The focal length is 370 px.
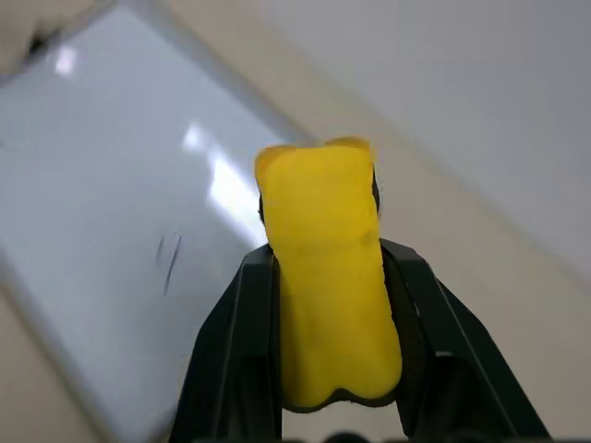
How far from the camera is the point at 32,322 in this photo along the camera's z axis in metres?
0.224

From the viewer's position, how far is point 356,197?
0.085m

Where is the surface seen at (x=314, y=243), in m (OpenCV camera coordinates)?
(0.005, 0.005, 0.079)

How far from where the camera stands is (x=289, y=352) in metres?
0.074

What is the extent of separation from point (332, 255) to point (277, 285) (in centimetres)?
1.3

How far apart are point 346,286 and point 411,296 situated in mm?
13

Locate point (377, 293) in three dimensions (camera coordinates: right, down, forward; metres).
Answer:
(0.018, 0.015, 0.076)

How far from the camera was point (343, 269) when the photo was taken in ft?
0.250

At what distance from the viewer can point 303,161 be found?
8.8cm

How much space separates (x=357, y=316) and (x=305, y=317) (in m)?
0.011

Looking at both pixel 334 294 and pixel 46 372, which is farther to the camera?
pixel 46 372

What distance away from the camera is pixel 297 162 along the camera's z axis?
0.288 ft

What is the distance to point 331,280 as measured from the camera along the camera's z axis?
76 mm

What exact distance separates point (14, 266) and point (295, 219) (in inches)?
9.33

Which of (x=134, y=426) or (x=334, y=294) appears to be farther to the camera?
(x=134, y=426)

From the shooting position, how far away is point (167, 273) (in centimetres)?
22.4

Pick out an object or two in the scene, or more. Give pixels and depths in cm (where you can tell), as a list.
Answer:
- whiteboard [112,185]
- eraser [328,278]: 7.6 cm

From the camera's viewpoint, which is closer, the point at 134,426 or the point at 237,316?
the point at 237,316
